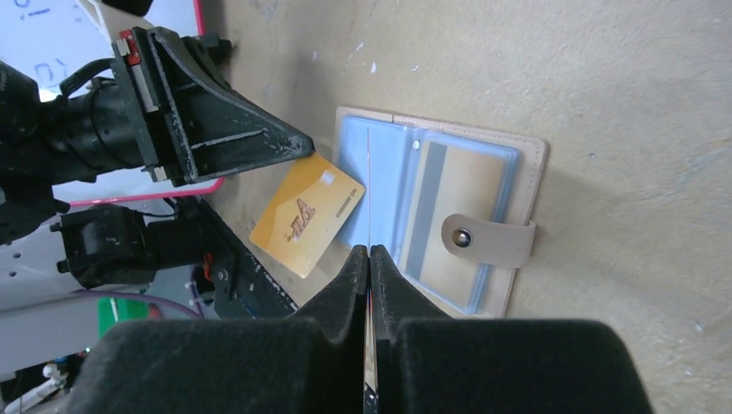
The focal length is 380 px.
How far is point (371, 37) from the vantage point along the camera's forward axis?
0.835 ft

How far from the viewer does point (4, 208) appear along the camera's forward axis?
25.6 centimetres

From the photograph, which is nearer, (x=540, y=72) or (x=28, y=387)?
(x=540, y=72)

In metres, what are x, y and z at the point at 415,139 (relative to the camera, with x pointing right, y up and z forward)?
(0.027, 0.046, 0.234)

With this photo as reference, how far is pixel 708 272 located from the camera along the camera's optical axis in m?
0.142

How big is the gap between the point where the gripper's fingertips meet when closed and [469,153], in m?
0.093

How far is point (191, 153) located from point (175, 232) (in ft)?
0.838

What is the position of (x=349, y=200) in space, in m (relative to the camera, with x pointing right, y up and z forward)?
(-0.017, 0.009, 0.274)

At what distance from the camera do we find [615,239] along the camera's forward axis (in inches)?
6.41

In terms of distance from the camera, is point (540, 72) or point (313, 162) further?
point (313, 162)

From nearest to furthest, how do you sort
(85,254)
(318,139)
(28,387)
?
1. (318,139)
2. (85,254)
3. (28,387)

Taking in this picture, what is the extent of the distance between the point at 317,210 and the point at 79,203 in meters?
0.311

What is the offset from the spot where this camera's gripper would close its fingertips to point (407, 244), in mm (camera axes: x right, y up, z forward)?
(24, -5, 100)

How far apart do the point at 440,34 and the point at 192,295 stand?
51.1 centimetres

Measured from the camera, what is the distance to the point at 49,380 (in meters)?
1.300

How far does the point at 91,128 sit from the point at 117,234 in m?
0.200

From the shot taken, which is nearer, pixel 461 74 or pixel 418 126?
pixel 461 74

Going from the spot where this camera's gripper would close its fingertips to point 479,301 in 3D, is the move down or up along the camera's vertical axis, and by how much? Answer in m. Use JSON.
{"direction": "down", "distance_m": 0.035}

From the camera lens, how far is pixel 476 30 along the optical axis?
0.199m

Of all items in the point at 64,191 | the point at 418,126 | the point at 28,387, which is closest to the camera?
the point at 418,126

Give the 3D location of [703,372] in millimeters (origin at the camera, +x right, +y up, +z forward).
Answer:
(131, -63, 146)

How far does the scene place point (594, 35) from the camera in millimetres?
160

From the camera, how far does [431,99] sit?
22.5 centimetres

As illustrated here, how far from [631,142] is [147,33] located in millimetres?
272

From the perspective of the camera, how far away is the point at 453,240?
0.680ft

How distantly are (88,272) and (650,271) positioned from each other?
0.472m

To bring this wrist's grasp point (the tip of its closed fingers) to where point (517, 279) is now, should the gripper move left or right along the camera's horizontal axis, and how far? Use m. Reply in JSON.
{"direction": "right", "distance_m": 0.078}
